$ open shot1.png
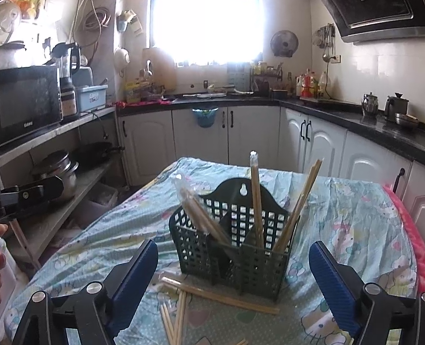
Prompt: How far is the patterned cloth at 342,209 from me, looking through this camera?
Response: ~47.6 cm

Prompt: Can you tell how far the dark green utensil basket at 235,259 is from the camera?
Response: ~28.2 cm

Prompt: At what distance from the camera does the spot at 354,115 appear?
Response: ~96.3 cm

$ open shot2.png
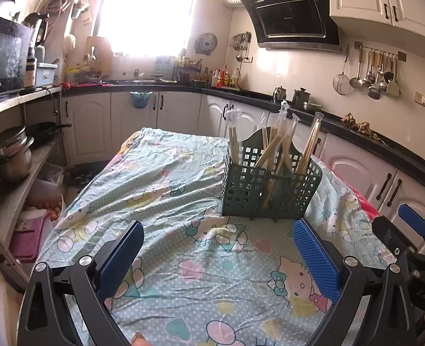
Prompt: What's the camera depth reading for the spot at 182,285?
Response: ~19.9 cm

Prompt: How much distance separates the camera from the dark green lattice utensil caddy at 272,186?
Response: ~31.1 cm

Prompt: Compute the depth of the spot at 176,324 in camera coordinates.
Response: ~15.0 cm

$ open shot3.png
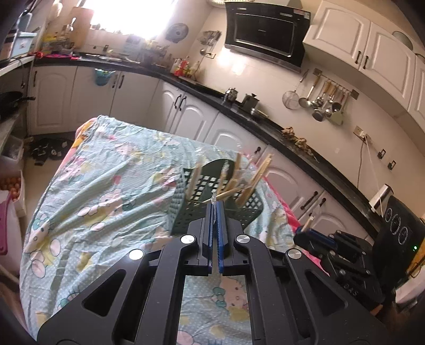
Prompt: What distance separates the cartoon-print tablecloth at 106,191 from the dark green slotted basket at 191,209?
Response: ~20.3 cm

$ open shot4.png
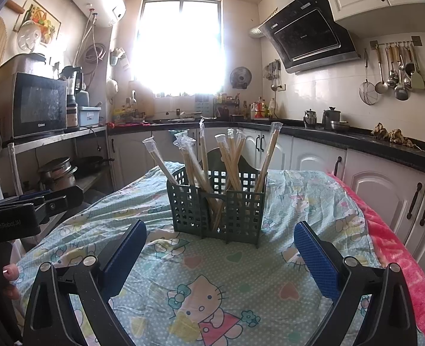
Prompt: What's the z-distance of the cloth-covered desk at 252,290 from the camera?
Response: ~21.4 cm

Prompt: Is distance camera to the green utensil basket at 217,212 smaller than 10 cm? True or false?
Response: false

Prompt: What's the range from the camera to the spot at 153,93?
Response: ~195.0 cm

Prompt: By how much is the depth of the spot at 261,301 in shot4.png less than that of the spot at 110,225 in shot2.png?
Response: 7.3 cm

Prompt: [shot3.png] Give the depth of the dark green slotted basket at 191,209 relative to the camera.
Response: ~28.2 cm

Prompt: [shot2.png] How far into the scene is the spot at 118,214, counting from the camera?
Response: ~29.3 cm

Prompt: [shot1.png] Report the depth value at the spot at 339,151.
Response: ~90.1 cm

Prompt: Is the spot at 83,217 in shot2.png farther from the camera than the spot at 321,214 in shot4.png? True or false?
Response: false

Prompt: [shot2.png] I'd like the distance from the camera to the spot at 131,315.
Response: ~14.8 cm

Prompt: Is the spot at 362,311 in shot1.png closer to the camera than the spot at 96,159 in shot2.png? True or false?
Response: true

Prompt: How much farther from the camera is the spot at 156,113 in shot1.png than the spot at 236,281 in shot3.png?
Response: 126.9 cm

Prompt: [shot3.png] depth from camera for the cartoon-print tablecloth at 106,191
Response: ~31.0 cm

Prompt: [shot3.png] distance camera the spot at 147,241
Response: ~26.2 cm

